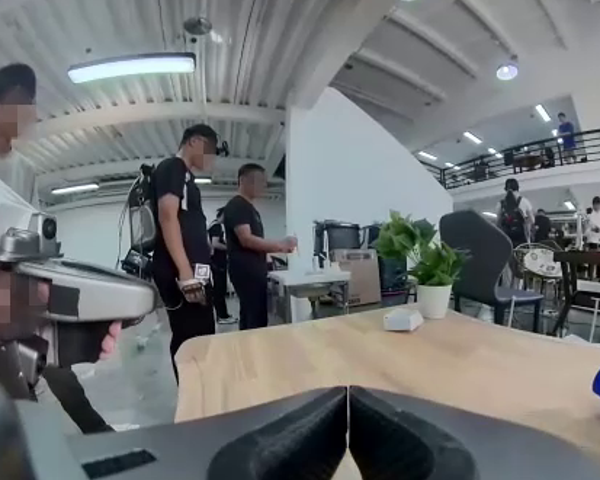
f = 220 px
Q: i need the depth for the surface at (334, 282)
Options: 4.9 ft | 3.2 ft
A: 4.9 ft
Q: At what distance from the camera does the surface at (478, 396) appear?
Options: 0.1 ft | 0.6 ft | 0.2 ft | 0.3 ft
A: 0.6 ft
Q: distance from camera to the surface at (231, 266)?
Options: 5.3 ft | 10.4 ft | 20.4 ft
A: 5.3 ft
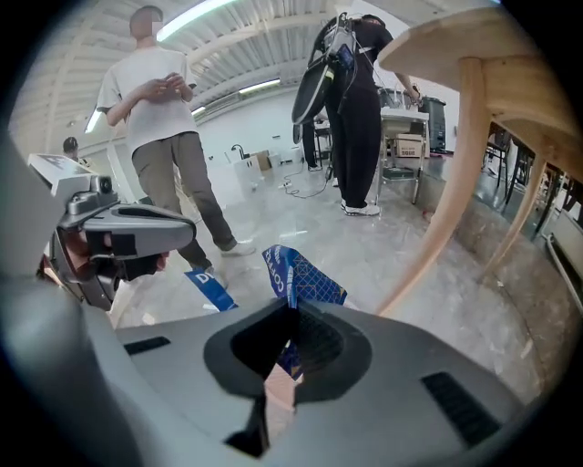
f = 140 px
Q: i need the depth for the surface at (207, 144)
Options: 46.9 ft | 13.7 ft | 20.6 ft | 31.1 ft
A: 13.7 ft
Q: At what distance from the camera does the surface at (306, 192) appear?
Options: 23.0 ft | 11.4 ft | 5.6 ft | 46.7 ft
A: 5.6 ft
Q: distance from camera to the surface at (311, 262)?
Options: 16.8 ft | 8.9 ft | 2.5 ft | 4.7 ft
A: 2.5 ft
